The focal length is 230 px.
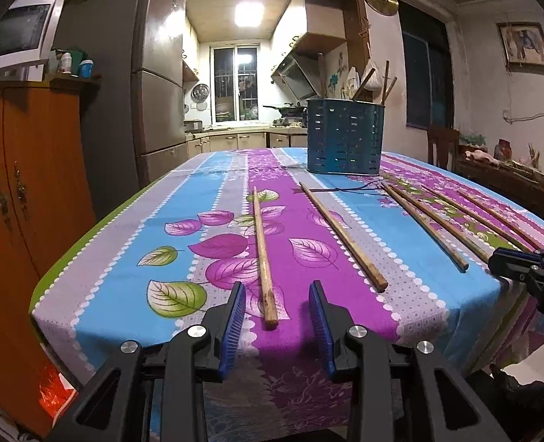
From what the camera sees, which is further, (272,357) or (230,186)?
(230,186)

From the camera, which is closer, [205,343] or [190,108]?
[205,343]

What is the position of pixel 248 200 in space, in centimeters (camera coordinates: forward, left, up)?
(29.2, 2.9, 2.5)

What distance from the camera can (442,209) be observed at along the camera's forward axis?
26.0 centimetres

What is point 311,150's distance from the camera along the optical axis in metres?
0.424

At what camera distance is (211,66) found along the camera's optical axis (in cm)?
300.7

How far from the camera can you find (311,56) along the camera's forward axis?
81.22 inches

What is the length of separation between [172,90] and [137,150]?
461mm

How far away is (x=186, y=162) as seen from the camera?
0.621 m

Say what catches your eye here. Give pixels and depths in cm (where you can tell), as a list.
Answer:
- wooden chair (442, 147): 164.6 cm
- orange cabinet (25, 181)
- blue perforated holder (345, 140): 39.2 cm

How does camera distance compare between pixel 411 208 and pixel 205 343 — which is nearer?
pixel 205 343

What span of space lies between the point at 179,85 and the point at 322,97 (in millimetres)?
1670

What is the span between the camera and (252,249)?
185mm

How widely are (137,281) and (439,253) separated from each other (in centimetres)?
24.6

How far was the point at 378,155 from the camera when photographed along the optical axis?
1.321ft

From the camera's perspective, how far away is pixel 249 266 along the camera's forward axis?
0.163 meters

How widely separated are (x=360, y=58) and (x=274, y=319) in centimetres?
196.3

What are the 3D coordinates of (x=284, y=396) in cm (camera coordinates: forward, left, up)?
(10.0, -0.6, -9.6)
